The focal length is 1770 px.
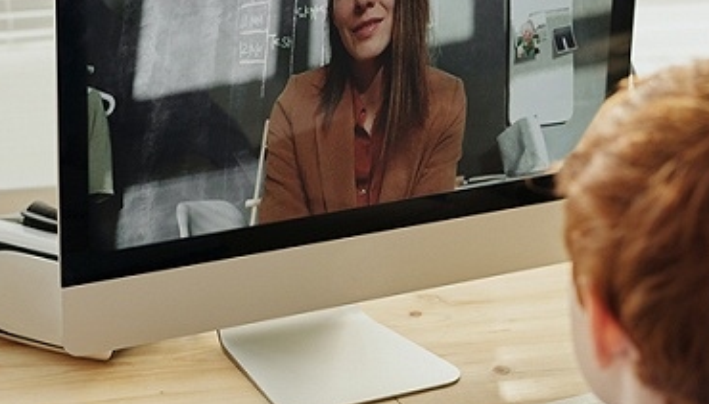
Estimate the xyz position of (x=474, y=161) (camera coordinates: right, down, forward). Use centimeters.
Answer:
(11, -4, 159)

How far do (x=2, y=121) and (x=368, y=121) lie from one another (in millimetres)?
713

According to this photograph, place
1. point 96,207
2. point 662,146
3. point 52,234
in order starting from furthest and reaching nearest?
1. point 52,234
2. point 96,207
3. point 662,146

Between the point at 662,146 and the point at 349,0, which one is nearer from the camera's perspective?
the point at 662,146

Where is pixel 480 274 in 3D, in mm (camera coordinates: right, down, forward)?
(117, 68, 1639)

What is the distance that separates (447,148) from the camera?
1570 millimetres

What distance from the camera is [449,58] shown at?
1547mm

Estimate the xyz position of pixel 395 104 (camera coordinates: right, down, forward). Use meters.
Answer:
(0.04, -0.08, 1.53)

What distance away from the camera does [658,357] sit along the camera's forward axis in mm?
881

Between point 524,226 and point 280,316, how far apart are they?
0.83 feet

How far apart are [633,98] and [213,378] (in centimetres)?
81

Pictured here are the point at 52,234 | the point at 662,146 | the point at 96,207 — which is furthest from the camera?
the point at 52,234

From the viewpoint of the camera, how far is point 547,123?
1.62m

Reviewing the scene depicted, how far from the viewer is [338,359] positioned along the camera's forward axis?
1.65 meters

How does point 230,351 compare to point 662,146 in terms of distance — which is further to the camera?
point 230,351

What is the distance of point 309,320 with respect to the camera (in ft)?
5.65

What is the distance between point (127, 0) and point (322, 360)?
0.42 metres

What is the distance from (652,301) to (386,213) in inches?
28.0

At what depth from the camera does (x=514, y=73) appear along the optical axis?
1587 mm

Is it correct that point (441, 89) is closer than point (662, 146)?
No

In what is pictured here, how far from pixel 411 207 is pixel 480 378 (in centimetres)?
19

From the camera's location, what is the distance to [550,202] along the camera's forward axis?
1.64 metres

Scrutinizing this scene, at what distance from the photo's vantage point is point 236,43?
1454 mm
